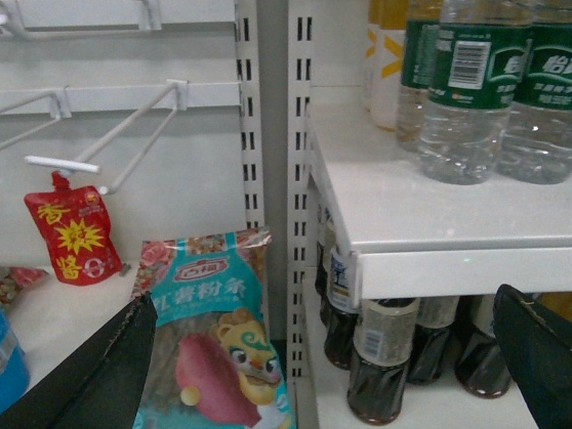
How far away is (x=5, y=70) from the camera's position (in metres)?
0.496

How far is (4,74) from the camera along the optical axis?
1.633 feet

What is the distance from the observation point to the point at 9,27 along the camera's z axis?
0.453 meters

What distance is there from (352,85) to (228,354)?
14.71 inches

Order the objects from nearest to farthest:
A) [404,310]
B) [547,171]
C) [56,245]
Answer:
[547,171], [404,310], [56,245]

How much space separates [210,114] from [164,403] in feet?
1.183

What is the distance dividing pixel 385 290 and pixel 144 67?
0.420m

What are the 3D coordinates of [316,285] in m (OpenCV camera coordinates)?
(0.049, 0.116, 0.669)

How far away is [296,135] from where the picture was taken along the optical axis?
1.929 feet

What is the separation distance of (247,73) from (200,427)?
1.386 feet

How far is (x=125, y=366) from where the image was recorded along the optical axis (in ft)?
0.269

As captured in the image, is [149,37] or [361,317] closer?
[361,317]

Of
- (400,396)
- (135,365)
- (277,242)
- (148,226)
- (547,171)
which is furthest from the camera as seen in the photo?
(277,242)

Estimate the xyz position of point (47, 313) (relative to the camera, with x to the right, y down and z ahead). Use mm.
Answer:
(-323, 135, 552)

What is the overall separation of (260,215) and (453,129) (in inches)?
15.14

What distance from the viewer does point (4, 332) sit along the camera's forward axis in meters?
0.434

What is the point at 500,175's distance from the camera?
34.9 centimetres

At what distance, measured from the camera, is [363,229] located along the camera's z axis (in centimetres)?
27.6

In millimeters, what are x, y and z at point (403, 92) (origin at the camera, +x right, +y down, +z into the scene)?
(109, -113, 383)

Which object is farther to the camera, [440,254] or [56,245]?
[56,245]

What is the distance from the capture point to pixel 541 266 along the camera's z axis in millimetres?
260

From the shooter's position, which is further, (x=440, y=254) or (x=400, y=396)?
(x=400, y=396)

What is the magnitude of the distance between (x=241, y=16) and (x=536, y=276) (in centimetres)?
43.5
